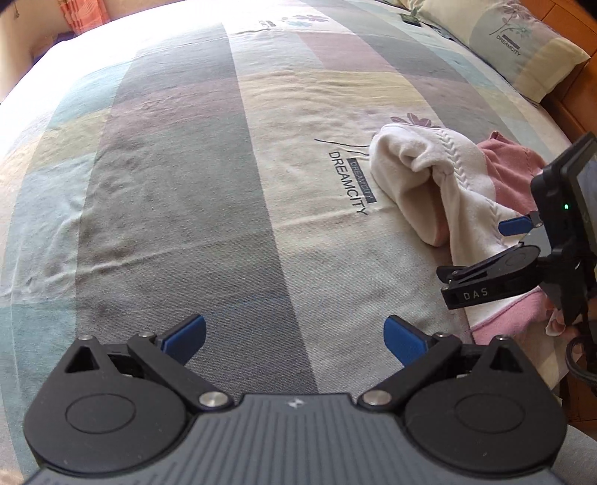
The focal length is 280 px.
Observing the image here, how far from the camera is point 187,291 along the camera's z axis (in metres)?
0.255

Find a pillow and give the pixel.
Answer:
(522, 49)

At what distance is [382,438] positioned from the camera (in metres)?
0.047

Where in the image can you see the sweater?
[429, 179]

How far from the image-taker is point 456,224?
267mm

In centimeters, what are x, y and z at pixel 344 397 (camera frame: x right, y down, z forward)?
(1.2, 3.5, 6.1)

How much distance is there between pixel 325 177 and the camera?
0.329m

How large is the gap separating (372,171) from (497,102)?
1.825 ft

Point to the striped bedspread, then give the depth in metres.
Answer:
[187, 187], 0.307 metres

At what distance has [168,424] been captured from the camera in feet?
0.159

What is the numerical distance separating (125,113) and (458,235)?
52.6 centimetres

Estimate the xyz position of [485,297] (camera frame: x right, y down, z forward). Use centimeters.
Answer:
(14.1, 3.3, 17.0)

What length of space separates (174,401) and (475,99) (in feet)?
2.468

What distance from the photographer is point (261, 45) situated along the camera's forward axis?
0.492 m

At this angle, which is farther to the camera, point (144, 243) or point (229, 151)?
point (229, 151)

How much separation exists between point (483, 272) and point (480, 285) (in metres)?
0.011

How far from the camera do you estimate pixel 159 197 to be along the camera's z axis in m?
0.297

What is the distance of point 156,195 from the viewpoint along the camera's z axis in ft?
0.980

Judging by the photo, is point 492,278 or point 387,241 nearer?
point 492,278

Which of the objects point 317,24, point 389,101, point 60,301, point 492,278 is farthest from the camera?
point 317,24
